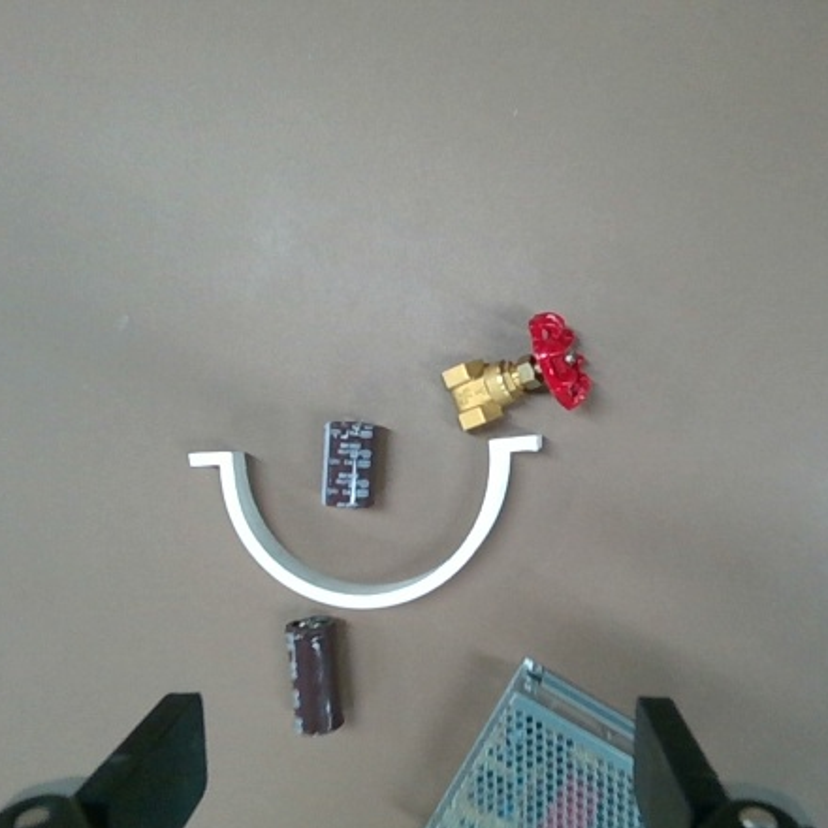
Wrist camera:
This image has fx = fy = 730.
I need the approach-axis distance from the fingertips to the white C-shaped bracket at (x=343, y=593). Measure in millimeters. 243 millimeters
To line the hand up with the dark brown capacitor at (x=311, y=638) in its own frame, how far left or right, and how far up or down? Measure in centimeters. Left: 7.7 centimeters; down: 6.1 centimeters
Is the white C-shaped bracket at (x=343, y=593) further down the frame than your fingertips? No
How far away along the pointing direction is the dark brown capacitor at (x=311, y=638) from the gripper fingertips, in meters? 0.245 meters
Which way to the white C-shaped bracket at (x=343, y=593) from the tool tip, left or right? Left
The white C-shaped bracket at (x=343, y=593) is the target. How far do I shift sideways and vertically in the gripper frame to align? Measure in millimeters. Left: 59 millimeters; down: 35 millimeters
